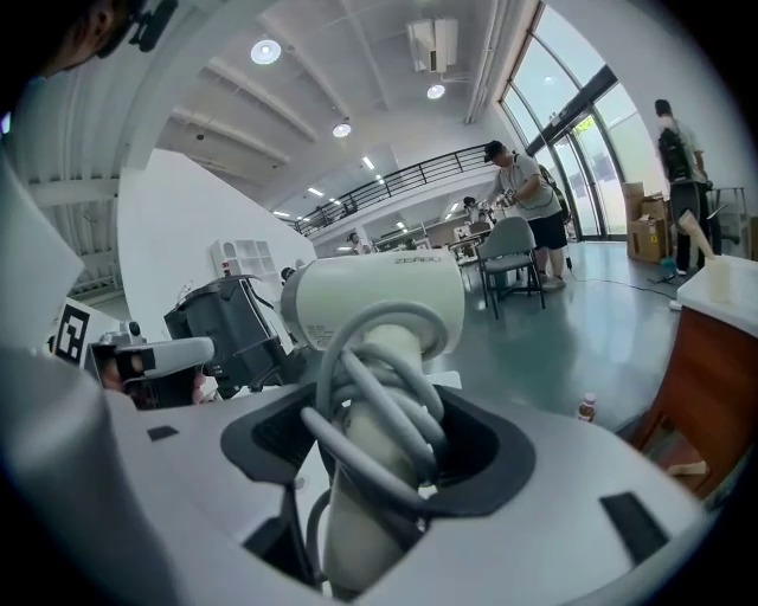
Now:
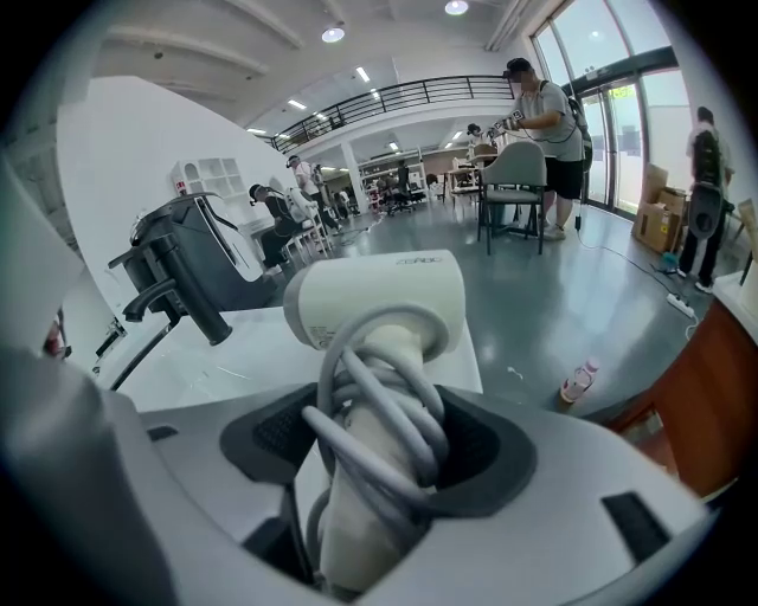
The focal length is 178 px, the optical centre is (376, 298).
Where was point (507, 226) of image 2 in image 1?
[511, 287]
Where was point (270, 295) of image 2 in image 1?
[300, 368]
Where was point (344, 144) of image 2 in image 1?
[358, 228]
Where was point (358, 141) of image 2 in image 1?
[369, 224]
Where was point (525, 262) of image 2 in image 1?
[531, 318]
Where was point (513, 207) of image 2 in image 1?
[513, 271]
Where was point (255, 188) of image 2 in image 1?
[286, 271]
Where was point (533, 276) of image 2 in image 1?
[540, 330]
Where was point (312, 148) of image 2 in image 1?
[331, 231]
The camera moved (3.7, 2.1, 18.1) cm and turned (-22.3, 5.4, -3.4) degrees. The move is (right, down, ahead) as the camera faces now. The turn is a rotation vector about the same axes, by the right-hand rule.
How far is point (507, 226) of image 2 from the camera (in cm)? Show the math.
In image 1: (511, 287)
Lens distortion: too large to triangulate
Depth by eye: about 153.0 cm
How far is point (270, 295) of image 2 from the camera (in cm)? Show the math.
In image 1: (300, 368)
Lens distortion: too large to triangulate
Depth by eye: about 150.9 cm
